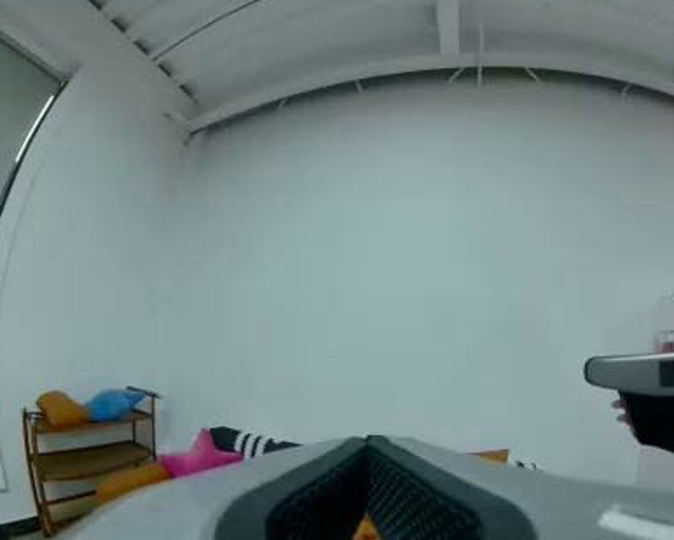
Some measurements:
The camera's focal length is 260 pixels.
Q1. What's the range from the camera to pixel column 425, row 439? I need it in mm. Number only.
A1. 930

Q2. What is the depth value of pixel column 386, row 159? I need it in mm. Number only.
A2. 1417

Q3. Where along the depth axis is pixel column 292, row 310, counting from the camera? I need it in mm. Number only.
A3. 1325

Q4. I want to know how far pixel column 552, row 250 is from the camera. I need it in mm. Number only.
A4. 992

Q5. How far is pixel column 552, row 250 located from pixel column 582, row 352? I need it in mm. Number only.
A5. 482

